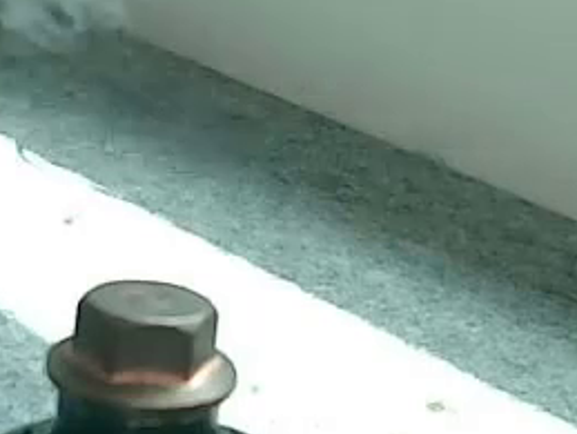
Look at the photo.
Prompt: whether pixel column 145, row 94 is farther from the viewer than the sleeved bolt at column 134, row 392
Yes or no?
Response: yes

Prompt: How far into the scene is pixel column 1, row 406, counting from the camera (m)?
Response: 0.298 metres

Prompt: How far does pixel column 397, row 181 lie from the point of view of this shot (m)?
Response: 0.480 metres

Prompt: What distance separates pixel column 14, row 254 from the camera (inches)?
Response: 14.4 inches

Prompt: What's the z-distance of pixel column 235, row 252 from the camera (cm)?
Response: 39.9 centimetres

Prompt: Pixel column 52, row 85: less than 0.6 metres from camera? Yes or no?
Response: yes

